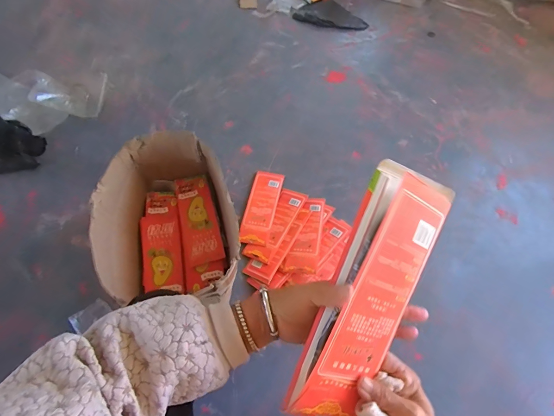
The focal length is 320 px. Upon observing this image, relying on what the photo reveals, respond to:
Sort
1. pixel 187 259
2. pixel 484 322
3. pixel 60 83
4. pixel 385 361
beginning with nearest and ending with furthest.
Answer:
pixel 385 361 < pixel 187 259 < pixel 484 322 < pixel 60 83

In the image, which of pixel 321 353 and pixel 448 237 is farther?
pixel 448 237

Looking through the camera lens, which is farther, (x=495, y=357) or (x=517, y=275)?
(x=517, y=275)

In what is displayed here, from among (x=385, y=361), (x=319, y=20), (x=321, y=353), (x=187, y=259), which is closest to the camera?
(x=321, y=353)

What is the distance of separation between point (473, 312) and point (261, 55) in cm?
113.0

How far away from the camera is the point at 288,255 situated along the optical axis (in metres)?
0.849

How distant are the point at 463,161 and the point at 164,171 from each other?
3.104 ft

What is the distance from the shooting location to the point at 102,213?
2.106 feet

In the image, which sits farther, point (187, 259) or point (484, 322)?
point (484, 322)

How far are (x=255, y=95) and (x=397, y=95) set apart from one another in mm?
523

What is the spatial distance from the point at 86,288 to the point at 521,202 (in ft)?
4.353

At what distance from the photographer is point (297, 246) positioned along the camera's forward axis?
0.864m

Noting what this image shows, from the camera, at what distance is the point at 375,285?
0.974ft

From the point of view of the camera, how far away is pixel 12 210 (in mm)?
896

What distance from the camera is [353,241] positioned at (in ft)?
1.019

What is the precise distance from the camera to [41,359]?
27.1cm

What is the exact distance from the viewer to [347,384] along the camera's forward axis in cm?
30.8

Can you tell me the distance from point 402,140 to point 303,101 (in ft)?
1.219

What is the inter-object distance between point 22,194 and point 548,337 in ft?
4.896

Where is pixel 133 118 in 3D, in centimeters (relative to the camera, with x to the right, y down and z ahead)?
(-52.0, -32.3, 112.4)

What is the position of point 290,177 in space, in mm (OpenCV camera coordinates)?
(44, -101, 1064)

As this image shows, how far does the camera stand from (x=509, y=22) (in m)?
1.437

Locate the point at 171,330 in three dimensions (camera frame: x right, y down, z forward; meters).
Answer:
(-0.101, 0.116, 0.298)
